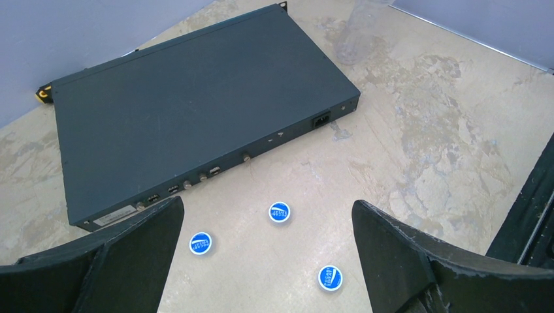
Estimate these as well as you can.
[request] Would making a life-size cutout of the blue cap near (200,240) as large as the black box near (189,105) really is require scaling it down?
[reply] no
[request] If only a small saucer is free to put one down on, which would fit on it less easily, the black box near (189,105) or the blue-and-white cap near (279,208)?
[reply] the black box
